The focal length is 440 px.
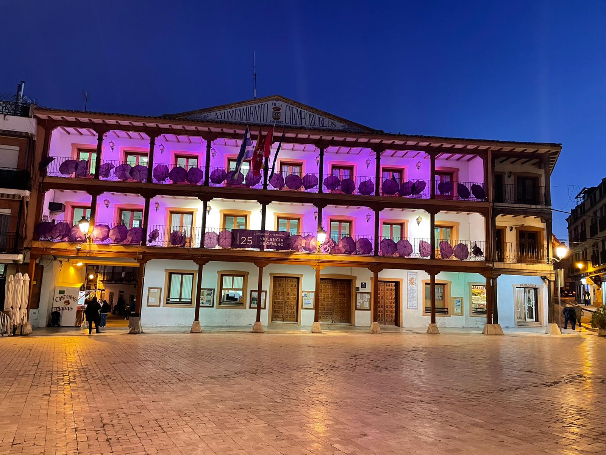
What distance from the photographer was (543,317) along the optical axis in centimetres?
2367

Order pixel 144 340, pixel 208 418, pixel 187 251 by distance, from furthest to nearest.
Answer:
pixel 187 251 → pixel 144 340 → pixel 208 418

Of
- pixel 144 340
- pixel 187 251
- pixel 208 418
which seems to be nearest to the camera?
pixel 208 418

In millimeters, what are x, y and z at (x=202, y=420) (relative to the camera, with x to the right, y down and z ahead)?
(-1406, 2698, 6109)

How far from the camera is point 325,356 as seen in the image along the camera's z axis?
12.4 metres

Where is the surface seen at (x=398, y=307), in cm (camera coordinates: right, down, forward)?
(508, 424, 2322)

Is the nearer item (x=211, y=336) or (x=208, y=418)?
(x=208, y=418)

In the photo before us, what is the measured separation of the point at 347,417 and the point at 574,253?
5550 centimetres

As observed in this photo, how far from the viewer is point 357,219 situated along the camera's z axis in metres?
22.8

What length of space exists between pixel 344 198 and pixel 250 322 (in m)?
7.67

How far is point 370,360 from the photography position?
38.8 feet

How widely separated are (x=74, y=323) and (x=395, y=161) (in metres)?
17.8

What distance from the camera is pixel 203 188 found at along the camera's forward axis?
20562mm

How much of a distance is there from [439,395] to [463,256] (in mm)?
14492

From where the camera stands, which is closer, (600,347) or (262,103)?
(600,347)

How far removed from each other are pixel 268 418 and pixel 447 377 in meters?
4.98

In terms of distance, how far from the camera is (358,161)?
23.0 metres

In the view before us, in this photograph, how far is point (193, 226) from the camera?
21.6 metres

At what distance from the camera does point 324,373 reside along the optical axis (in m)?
9.82

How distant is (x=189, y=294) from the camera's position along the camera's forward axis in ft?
71.4

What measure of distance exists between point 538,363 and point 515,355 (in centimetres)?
161

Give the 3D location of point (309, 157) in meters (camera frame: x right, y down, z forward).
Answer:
(0.35, -3.68, 22.86)
